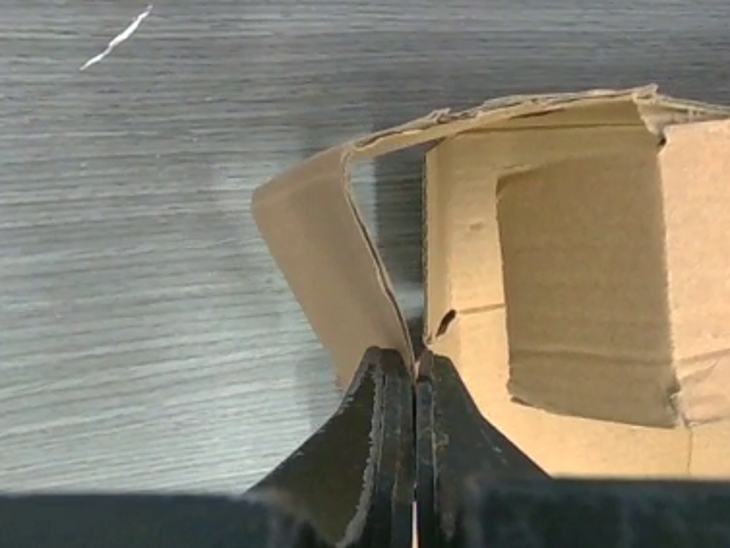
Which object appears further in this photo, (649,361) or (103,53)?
(103,53)

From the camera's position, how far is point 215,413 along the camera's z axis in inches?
9.70

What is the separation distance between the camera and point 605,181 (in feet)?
0.504

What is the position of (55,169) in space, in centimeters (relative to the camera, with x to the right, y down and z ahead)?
(-8.7, -2.9, 22.1)

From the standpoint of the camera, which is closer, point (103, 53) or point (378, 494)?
point (378, 494)

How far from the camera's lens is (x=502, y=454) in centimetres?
9.2

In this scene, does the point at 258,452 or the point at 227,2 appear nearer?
the point at 227,2

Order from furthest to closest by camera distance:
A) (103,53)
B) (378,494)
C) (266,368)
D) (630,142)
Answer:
1. (266,368)
2. (103,53)
3. (630,142)
4. (378,494)

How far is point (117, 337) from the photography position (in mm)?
235

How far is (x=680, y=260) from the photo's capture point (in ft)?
0.471

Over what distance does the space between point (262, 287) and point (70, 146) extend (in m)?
0.068

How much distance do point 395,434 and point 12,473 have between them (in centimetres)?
17.9

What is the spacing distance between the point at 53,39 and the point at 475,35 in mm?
123

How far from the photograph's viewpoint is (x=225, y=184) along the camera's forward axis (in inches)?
9.14

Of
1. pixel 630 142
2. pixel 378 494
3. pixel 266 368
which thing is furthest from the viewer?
pixel 266 368

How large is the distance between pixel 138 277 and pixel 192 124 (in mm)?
48

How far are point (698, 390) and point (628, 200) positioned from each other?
40 mm

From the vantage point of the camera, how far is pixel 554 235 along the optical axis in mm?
170

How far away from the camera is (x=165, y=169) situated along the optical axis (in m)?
0.228

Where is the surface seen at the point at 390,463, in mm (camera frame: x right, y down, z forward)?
(3, 23, 90)

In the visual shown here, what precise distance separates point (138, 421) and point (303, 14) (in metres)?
0.133

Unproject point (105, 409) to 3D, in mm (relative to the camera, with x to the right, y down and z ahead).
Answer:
(-79, 41, 238)

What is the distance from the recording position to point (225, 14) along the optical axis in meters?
0.222
